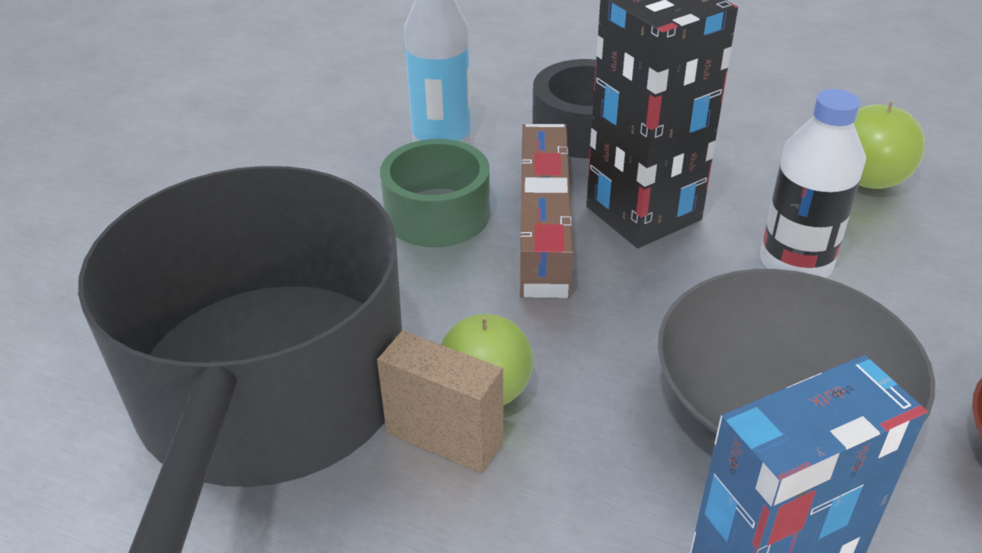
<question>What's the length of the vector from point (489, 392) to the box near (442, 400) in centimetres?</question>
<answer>3.1 cm.</answer>
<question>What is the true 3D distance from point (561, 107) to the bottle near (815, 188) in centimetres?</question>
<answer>26.1 cm.</answer>
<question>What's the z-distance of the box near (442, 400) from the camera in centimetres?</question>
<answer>58.5 cm.</answer>
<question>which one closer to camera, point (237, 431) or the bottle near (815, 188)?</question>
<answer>Point (237, 431).</answer>
